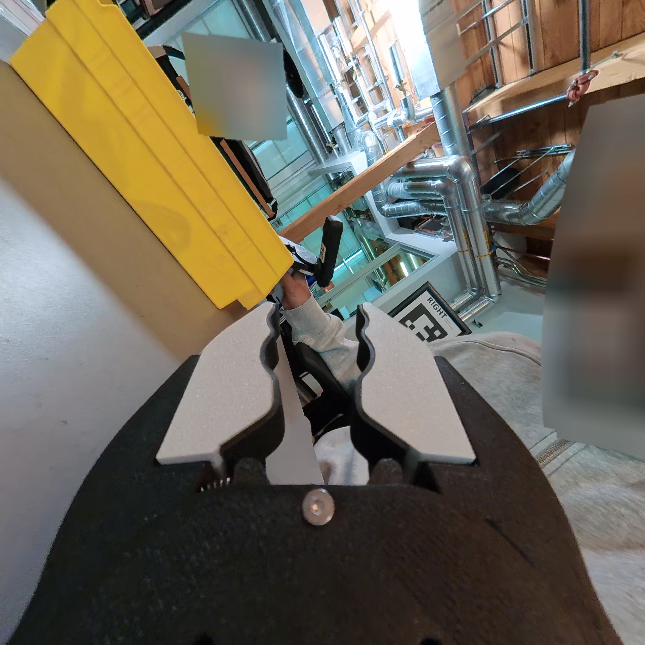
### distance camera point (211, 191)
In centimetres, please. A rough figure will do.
27 centimeters

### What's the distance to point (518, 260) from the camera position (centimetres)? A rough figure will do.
326 centimeters

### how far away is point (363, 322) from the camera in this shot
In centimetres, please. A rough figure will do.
12 centimeters

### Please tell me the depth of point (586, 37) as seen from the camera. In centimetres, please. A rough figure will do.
148 centimeters

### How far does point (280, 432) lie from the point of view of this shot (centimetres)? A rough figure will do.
8 centimeters

